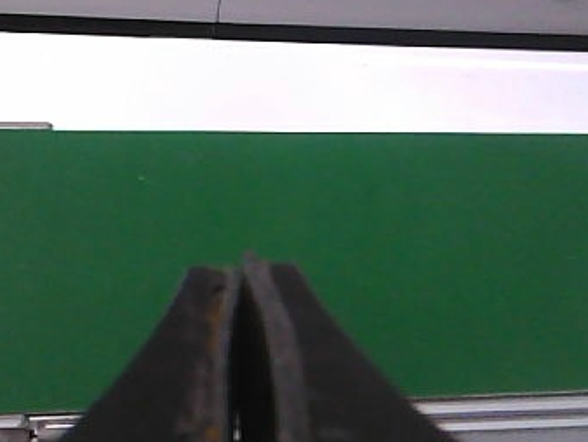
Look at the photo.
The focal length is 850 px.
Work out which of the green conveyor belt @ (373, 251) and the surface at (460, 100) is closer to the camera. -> the green conveyor belt @ (373, 251)
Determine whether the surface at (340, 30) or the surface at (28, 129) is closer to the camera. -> the surface at (28, 129)
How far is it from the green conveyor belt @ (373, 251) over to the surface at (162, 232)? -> 9.1 centimeters
